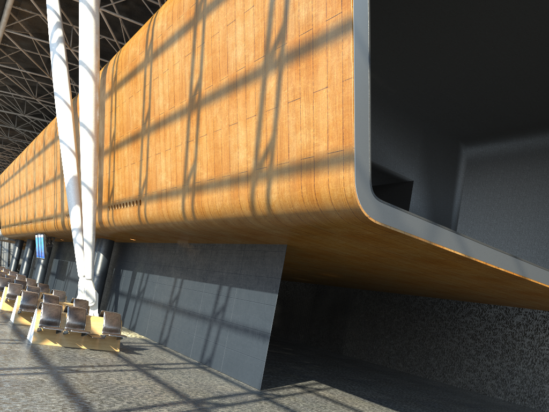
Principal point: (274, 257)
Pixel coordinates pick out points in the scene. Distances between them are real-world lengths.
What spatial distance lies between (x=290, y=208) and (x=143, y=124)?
20.5 feet

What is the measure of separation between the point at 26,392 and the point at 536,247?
1439cm

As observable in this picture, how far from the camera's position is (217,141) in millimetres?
8647

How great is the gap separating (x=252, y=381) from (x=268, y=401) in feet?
3.95

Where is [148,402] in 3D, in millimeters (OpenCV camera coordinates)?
(-1881, 2155, 7043)

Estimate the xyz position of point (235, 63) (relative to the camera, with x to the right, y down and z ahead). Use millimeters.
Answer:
(-671, -3296, 8044)

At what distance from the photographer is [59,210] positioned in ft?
65.4

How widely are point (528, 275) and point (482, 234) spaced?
8.31 metres

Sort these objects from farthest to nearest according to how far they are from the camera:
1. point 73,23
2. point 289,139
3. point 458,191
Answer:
1. point 73,23
2. point 458,191
3. point 289,139

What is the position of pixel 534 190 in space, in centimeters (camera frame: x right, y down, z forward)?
(833, -214, 1515)

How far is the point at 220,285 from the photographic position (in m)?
11.7

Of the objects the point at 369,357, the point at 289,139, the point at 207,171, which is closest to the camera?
the point at 289,139

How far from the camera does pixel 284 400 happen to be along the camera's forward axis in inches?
356

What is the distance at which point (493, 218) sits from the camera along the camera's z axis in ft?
52.8

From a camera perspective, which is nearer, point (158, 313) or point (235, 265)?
point (235, 265)

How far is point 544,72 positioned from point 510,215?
17.1 feet

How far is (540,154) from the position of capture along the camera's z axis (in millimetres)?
15224

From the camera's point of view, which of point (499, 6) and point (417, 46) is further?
point (417, 46)

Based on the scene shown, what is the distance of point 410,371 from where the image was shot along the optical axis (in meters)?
19.2

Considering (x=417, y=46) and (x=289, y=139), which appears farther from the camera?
(x=417, y=46)

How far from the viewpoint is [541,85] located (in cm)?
1234

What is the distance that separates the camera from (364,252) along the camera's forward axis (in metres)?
8.96

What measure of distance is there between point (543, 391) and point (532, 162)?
737 cm
